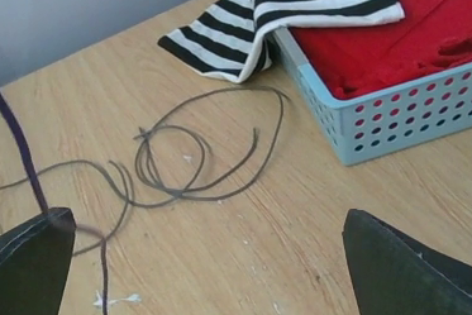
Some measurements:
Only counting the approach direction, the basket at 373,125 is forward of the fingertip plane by 8.0 inches.
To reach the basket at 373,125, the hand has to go right.
